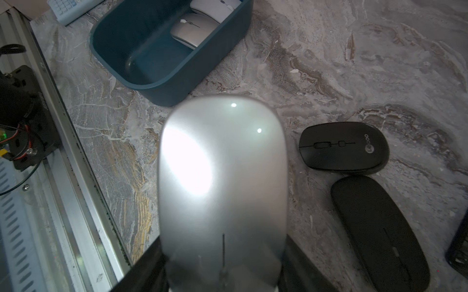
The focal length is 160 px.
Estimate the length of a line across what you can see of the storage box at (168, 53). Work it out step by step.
Physical size ≈ 19.0 cm
Edge pixels: (92, 53), (227, 53)
Size in pixels = 227 - 92 = 135 px
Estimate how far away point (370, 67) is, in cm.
24.2
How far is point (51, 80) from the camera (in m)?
0.311
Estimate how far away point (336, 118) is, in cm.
22.5
